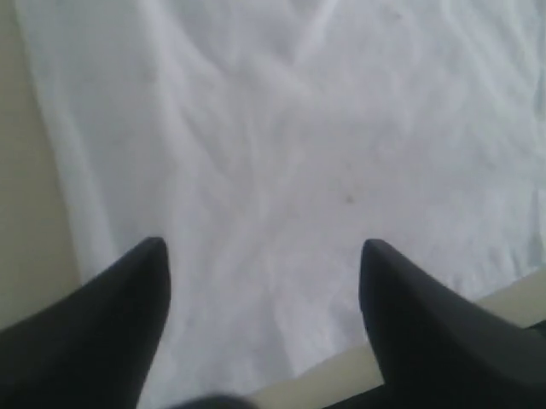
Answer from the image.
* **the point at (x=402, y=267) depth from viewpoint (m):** 0.103
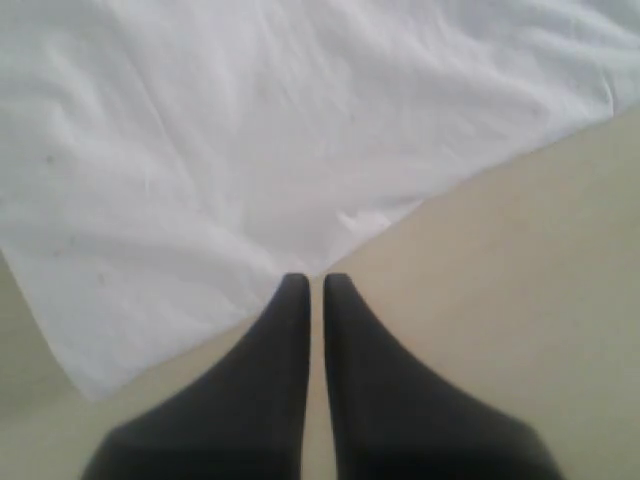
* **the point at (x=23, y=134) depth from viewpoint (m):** 0.247
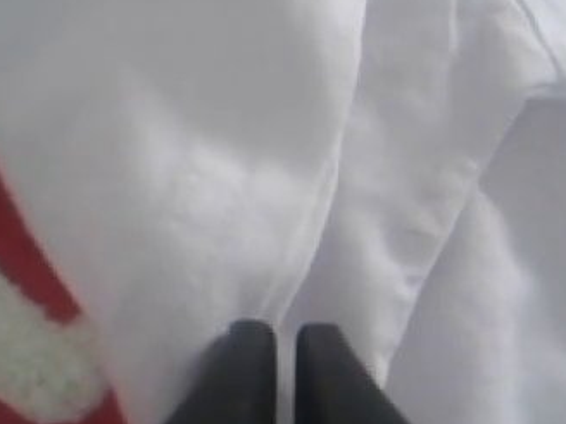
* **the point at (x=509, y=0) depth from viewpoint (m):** 0.182
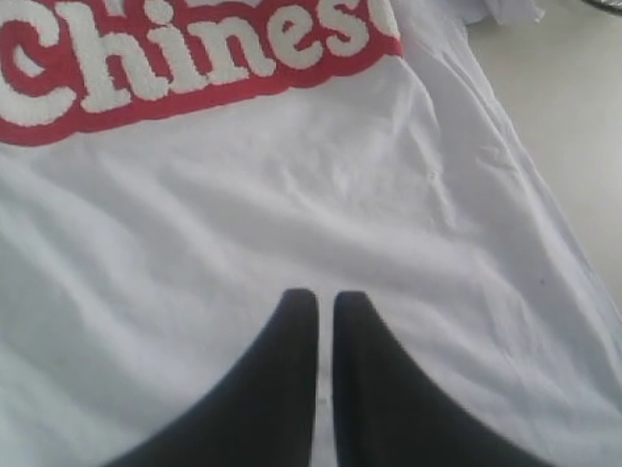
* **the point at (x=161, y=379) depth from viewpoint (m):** 0.359
